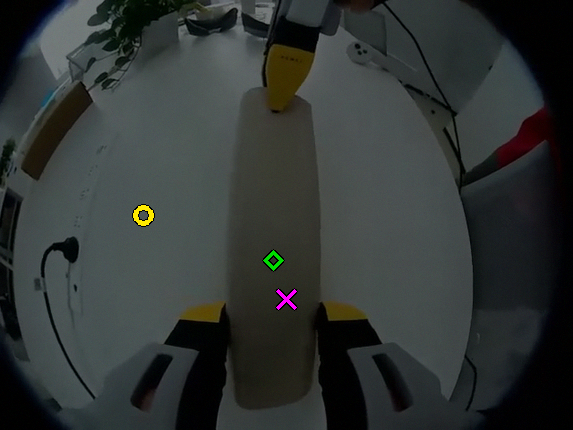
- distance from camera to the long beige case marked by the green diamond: 3.8 inches
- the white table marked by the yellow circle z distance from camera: 6.6 inches
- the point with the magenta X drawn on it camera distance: 3.7 inches
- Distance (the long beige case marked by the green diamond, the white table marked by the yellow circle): 6.4 inches
